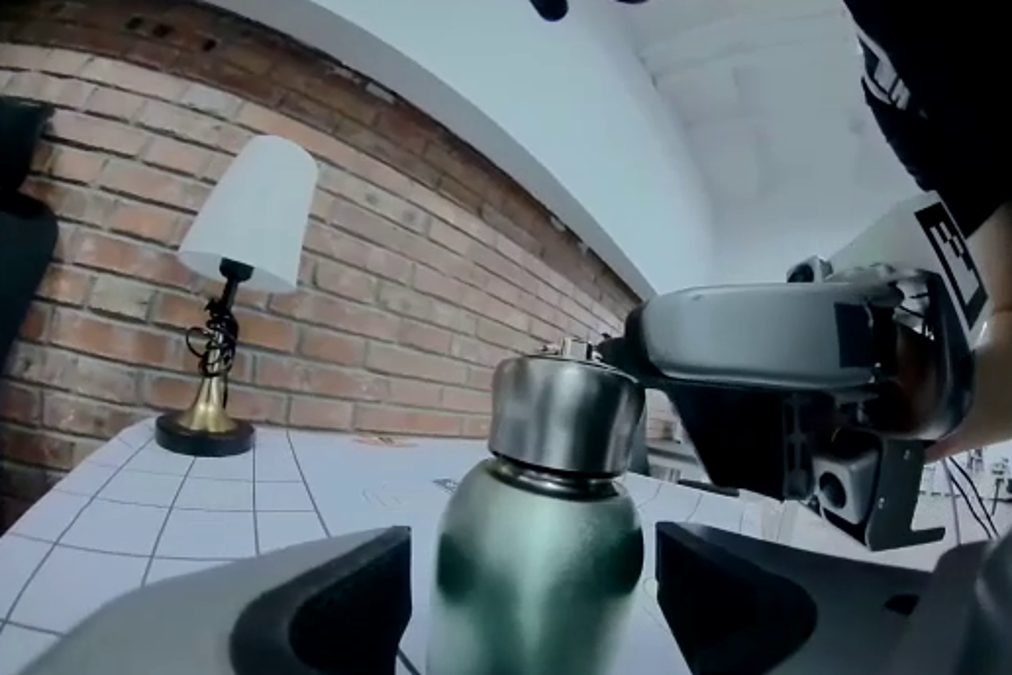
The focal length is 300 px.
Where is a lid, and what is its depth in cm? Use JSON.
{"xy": [563, 413], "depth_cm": 8.0}
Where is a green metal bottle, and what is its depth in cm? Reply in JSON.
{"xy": [542, 542], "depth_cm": 7.2}
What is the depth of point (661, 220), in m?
1.250
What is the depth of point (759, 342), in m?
0.066
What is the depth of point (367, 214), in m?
0.470
